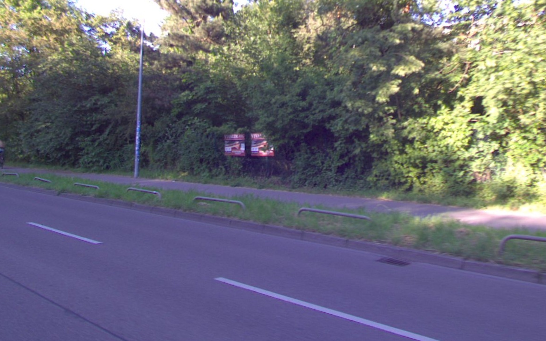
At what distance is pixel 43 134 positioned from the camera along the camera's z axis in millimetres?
26939

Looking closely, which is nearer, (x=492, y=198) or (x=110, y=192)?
(x=492, y=198)

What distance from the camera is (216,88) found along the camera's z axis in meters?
19.5

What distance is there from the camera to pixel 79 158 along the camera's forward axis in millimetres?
25823

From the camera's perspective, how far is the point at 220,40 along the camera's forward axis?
21693 millimetres

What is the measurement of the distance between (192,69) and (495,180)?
14083 mm

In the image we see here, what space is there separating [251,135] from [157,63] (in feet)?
17.5

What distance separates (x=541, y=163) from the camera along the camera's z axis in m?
11.4

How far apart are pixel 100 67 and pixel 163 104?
4966 millimetres

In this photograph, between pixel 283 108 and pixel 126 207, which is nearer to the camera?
pixel 126 207

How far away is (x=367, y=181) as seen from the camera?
14.4 metres

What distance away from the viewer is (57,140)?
83.5ft

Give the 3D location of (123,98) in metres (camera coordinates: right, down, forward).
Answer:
(-8.22, -3.89, 25.79)

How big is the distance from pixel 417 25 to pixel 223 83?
410 inches

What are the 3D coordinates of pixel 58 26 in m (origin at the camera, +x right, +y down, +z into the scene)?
(-14.12, -9.26, 30.61)

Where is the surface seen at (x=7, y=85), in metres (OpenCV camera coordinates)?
(-18.07, -5.65, 32.08)

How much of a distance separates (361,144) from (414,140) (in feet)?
4.99

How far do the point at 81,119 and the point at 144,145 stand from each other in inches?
162

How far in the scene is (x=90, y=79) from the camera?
23099mm

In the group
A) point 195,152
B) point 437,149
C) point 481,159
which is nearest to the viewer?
point 481,159

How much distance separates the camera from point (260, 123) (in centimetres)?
1858

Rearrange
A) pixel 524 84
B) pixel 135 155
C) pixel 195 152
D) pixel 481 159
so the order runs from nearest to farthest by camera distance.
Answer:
pixel 524 84 < pixel 481 159 < pixel 195 152 < pixel 135 155

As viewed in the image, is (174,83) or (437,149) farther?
(174,83)
